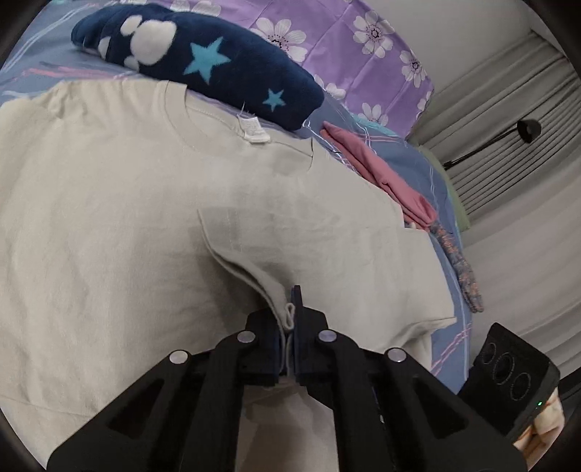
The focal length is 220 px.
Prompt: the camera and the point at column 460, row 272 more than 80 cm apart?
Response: no

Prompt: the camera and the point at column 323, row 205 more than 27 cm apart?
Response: no

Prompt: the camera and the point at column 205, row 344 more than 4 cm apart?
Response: yes

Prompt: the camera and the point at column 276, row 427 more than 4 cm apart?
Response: yes

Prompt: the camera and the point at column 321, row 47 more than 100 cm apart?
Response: no

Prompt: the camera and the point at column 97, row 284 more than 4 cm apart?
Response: yes

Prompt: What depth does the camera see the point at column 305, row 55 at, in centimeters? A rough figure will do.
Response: 63 cm

